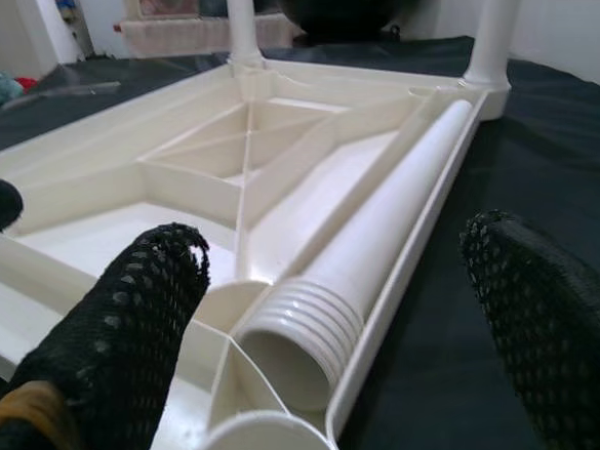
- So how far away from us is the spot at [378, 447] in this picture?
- ~185 millimetres.
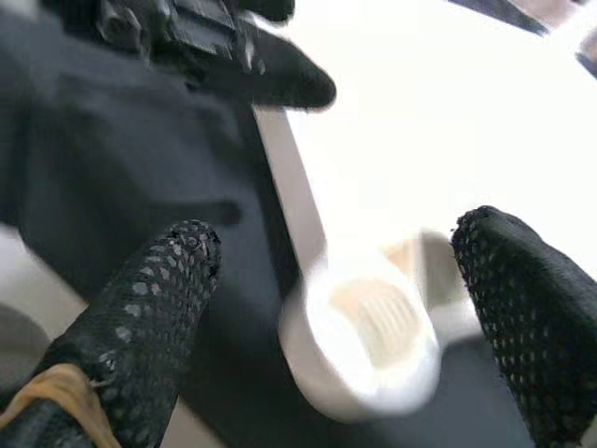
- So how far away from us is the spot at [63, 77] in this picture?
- ~215 millimetres.
